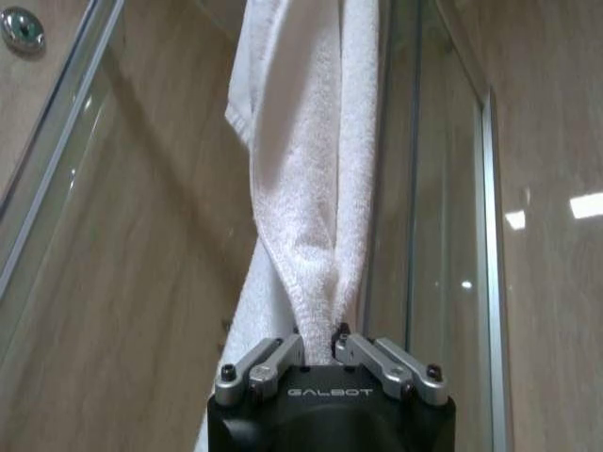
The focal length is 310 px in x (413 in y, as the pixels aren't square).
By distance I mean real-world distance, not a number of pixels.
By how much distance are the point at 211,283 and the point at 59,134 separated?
26.52 inches

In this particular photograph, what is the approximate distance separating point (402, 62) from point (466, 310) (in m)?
0.432

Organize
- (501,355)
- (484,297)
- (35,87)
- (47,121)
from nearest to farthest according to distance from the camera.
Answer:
(47,121), (501,355), (484,297), (35,87)

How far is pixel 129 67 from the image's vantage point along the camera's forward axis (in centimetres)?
101.1

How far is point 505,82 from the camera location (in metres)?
0.896

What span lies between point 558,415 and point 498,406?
0.095 m

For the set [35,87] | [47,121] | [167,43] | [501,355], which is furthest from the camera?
[167,43]

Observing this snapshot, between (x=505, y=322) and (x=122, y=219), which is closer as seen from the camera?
(x=505, y=322)

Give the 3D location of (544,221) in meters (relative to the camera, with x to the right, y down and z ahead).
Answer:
(0.534, -0.013, 0.676)

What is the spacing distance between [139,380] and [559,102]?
1276 mm

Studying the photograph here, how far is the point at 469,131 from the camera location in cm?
85.5

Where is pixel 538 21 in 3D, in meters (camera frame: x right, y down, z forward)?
(0.677, -0.450, 0.881)

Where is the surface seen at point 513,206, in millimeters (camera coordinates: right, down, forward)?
(518, -43, 753)

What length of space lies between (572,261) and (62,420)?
122.9cm

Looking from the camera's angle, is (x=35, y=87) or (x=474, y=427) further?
(x=35, y=87)

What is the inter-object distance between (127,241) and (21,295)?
0.859 feet

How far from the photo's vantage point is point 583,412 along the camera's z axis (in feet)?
1.790

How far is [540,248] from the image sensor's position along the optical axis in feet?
2.180

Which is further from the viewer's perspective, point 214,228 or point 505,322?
point 214,228

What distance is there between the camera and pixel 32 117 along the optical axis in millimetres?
816

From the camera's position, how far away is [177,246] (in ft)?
3.443

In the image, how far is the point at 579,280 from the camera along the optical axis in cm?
60.0

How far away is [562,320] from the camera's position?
1.972 feet
